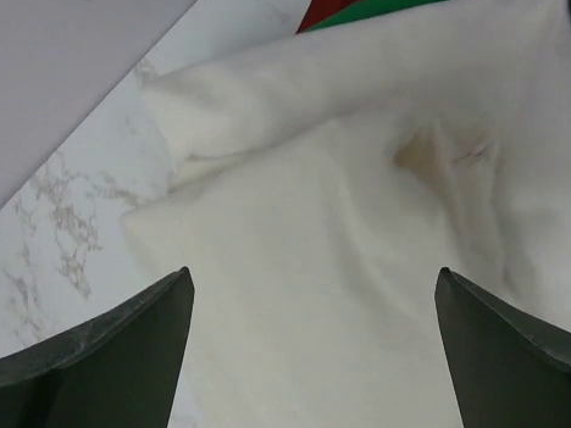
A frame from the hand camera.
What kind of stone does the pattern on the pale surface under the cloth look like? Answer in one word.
Marble

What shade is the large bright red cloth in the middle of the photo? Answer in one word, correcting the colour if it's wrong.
Cream

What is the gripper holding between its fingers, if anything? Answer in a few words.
Nothing clearly gripped

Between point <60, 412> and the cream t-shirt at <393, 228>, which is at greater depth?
cream t-shirt at <393, 228>

